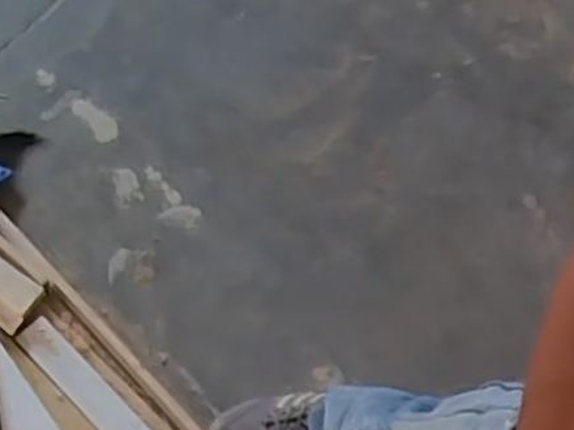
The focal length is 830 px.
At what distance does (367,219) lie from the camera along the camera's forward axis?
144.3 centimetres

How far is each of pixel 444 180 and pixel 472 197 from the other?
2.21 inches

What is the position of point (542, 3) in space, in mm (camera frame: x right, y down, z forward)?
(475, -398, 1628)

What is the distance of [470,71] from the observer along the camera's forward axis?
155.0 centimetres

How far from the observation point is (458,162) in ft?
4.870

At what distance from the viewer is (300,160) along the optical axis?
58.06 inches

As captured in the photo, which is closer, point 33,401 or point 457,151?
point 33,401

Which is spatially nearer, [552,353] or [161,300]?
[552,353]

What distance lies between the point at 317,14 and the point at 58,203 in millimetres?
596

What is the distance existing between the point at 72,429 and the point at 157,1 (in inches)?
31.70

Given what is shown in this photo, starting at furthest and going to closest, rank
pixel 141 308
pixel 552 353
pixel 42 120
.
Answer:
pixel 42 120 → pixel 141 308 → pixel 552 353

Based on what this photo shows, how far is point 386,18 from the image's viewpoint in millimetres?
1586

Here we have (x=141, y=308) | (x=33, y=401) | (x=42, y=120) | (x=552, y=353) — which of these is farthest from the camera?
(x=42, y=120)

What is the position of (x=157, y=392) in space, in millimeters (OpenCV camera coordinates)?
(-198, 272, 1249)

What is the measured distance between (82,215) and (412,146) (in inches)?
23.15

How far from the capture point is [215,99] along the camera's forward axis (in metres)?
1.508

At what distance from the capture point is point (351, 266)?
4.613ft

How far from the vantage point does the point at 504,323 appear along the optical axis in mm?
1352

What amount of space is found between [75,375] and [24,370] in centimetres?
7.6

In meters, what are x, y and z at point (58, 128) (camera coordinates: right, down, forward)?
(-0.406, -0.154, 1.447)

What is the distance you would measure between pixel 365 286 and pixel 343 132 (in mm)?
288

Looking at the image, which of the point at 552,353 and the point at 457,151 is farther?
the point at 457,151

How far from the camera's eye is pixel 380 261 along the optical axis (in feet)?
4.629
